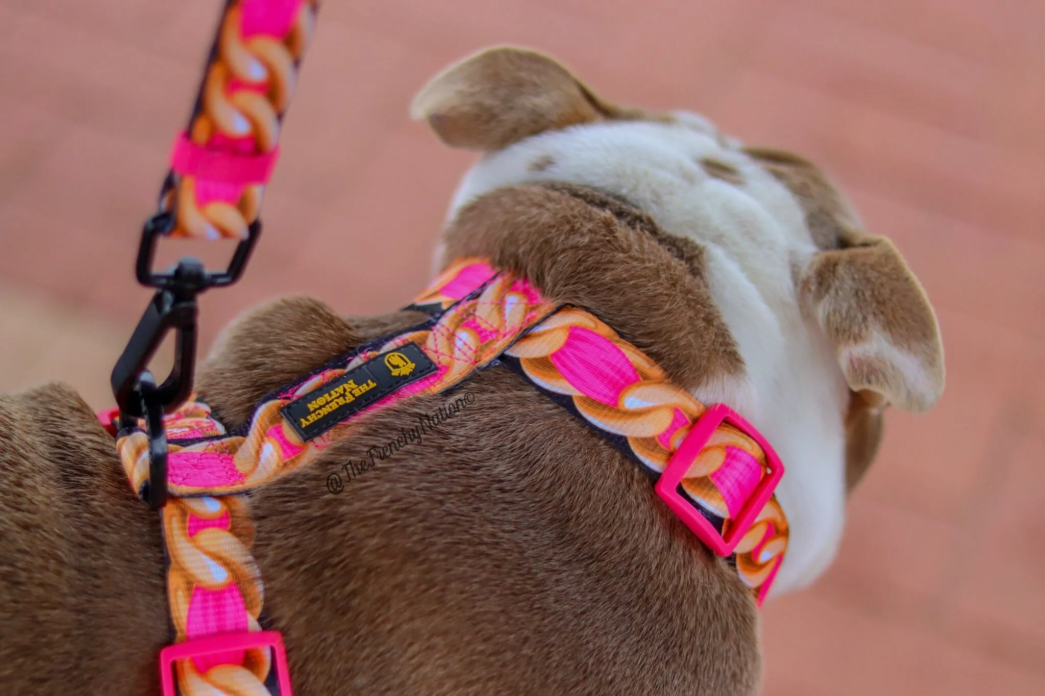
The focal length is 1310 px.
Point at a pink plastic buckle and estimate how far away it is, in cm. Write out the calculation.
Position in the image: (687, 461)
Opposite edges: (716, 553), (719, 404)
Size in pixels = √((719 − 716)² + (553 − 404)²) = 149 px
True size ≈ 4.0 cm
Distance = focal length × true size / size in pixels = 1310 × 4.0 / 149 = 35.2 cm
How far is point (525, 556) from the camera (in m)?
0.334
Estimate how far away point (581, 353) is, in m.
0.352
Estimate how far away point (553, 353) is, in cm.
35.2
